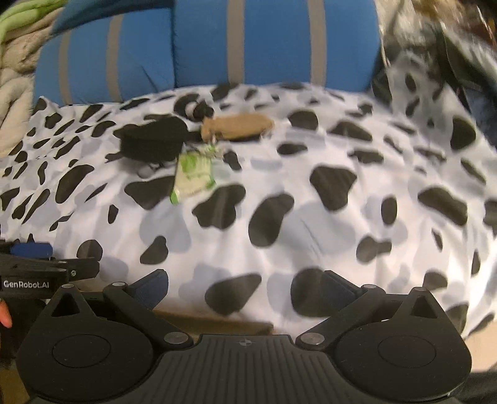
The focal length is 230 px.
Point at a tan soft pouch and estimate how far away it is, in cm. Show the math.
Position in the image: (237, 125)
Edge pixels: (200, 132), (273, 120)
Span in pixels = sqrt((273 - 200)^2 + (132 - 120)^2) = 74 px
Actual span ≈ 13.2 cm
Depth = focal length * actual span / span in pixels = 230 * 13.2 / 74 = 41.0 cm
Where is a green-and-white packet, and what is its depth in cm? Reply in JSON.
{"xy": [193, 175], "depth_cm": 31.5}
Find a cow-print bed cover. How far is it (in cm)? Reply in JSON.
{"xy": [310, 193], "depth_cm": 30.1}
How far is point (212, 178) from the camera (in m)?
0.320
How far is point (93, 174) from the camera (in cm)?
35.6
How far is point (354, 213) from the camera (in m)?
0.273
